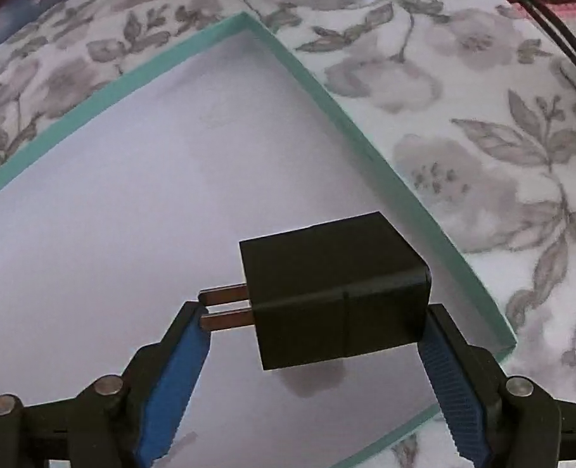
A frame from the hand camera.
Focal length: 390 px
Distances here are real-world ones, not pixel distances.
Q: What's the distance between pixel x=547, y=322 and pixel x=275, y=363?
A: approx. 0.127 m
Q: Which object lies further away from the lens, pixel x=275, y=363 or pixel x=535, y=346?
A: pixel x=535, y=346
Q: farther from camera: pixel x=237, y=71 or pixel x=547, y=322?
A: pixel x=237, y=71
